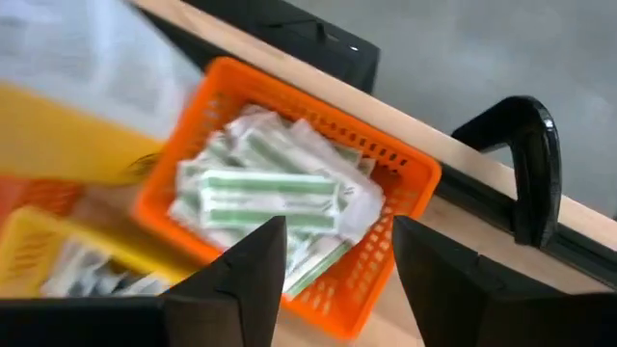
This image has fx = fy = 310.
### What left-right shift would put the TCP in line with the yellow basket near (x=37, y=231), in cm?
Roughly 19.6 centimeters to the left.

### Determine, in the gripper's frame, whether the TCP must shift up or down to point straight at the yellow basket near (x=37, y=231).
The gripper should go down.

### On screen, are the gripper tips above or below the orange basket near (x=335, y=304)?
The gripper tips appear above the orange basket near (x=335, y=304) in the picture.

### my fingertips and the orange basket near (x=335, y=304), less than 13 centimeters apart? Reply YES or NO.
YES

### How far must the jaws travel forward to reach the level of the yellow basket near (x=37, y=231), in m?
Around 0.084 meters to go.

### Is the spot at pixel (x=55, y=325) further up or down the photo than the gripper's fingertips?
In the photo, the spot at pixel (x=55, y=325) appears further down.

